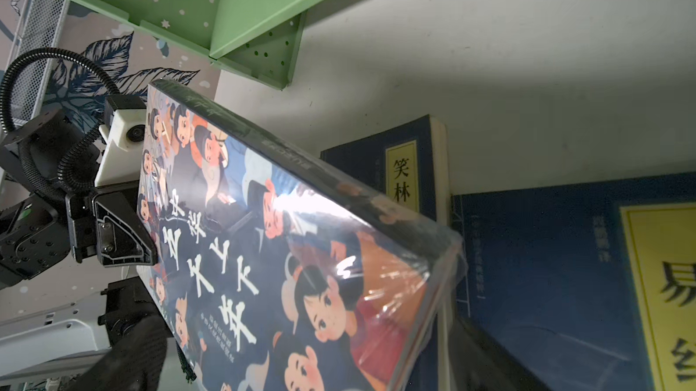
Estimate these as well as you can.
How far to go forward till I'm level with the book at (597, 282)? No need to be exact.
Around 4 centimetres to go.

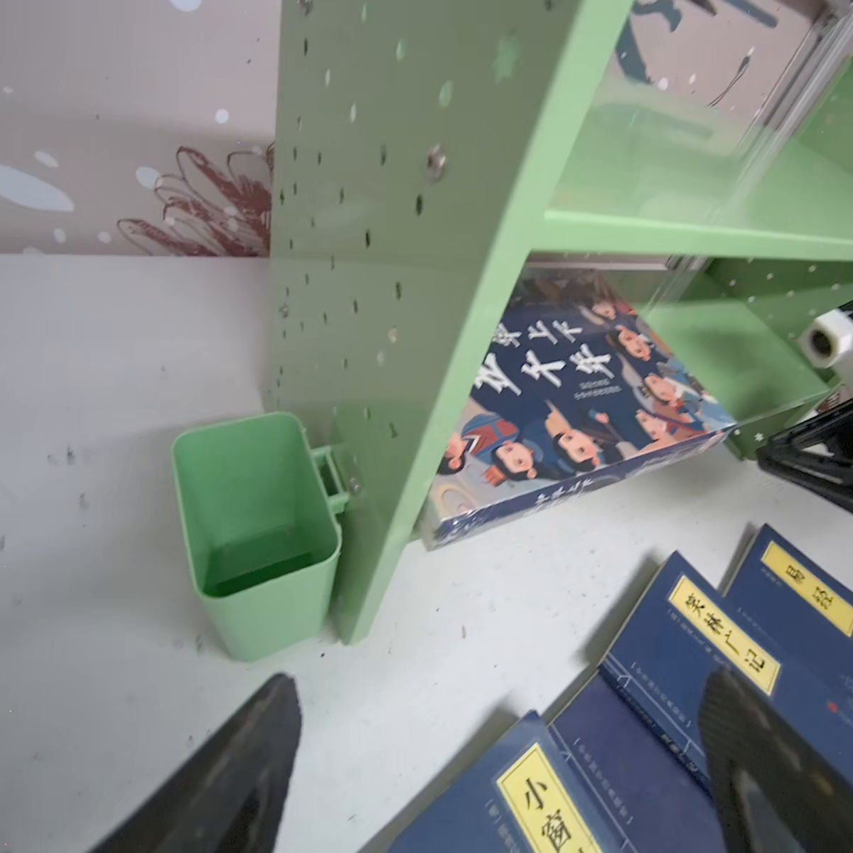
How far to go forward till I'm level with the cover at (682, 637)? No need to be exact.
Around 19 centimetres to go.

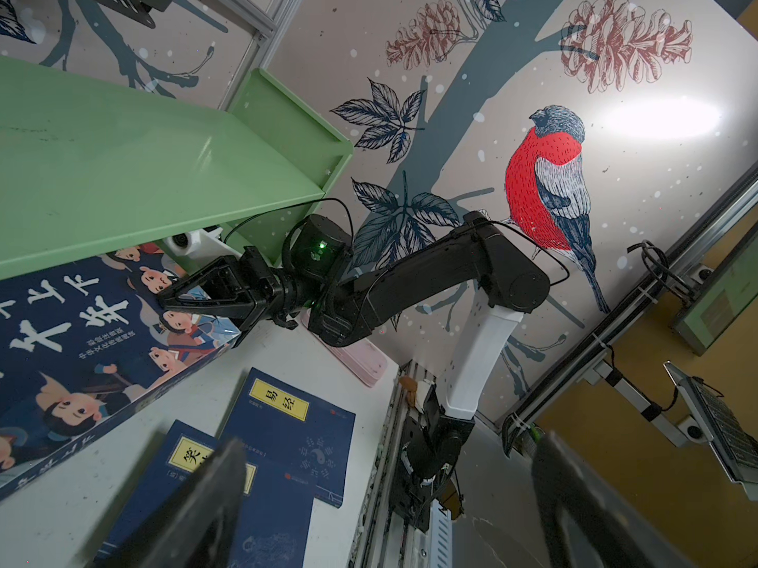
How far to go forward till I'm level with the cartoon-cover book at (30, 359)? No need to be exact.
Around 11 centimetres to go.

